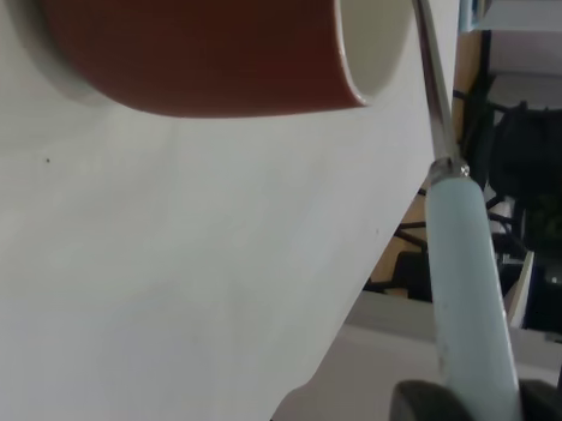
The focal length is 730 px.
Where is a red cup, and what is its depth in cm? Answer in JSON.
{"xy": [183, 43], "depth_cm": 18.3}
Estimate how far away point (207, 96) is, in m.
0.197
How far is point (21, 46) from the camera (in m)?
0.205
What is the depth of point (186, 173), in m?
0.300
